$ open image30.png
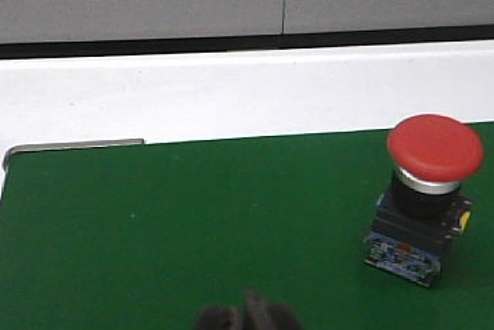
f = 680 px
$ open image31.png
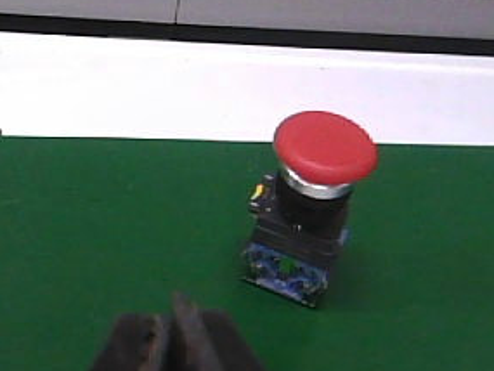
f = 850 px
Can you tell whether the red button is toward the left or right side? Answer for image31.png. right
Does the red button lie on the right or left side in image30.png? right
